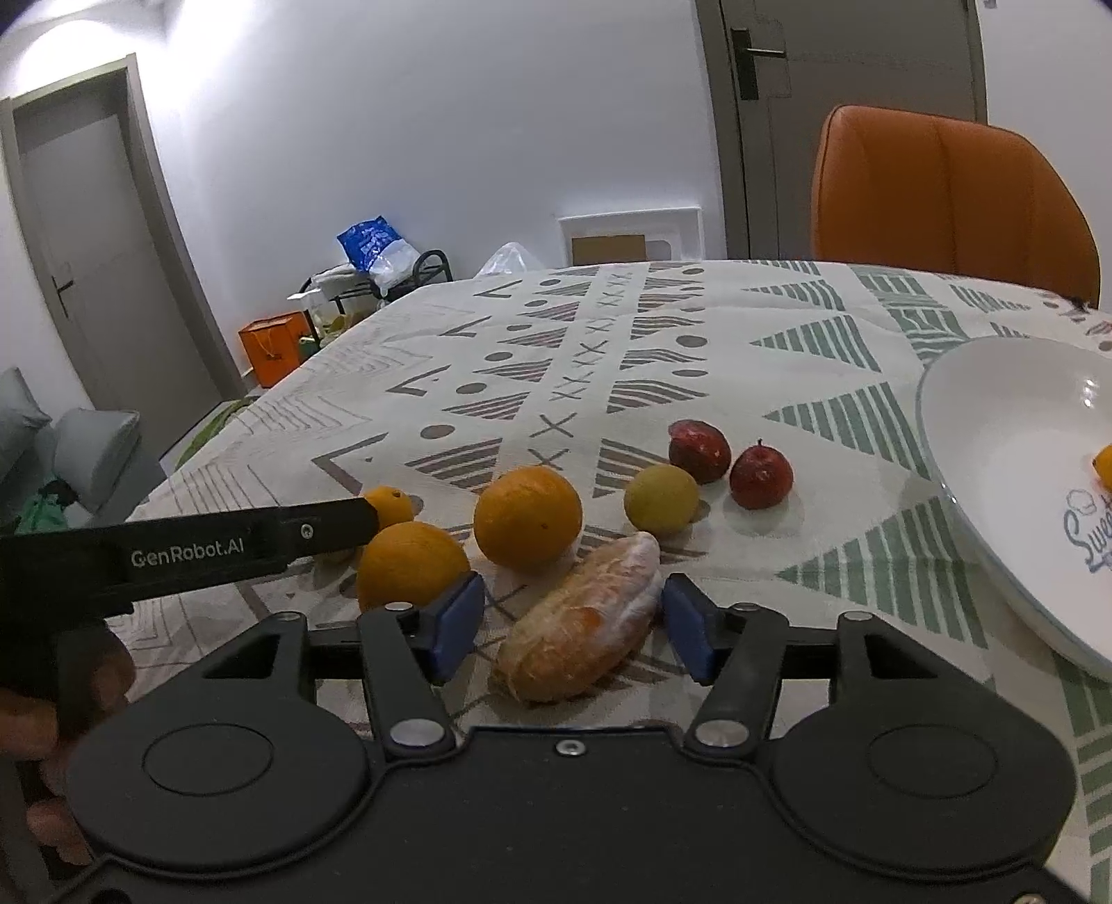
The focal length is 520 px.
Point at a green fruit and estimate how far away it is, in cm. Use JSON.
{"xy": [660, 498], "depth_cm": 18.4}
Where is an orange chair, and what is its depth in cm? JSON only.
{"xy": [945, 195], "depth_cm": 49.9}
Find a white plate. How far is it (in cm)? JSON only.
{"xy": [987, 431], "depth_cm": 17.6}
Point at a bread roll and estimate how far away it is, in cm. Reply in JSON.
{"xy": [580, 629], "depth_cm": 14.4}
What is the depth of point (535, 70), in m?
1.295
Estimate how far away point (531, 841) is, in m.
0.040
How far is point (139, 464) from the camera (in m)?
1.105
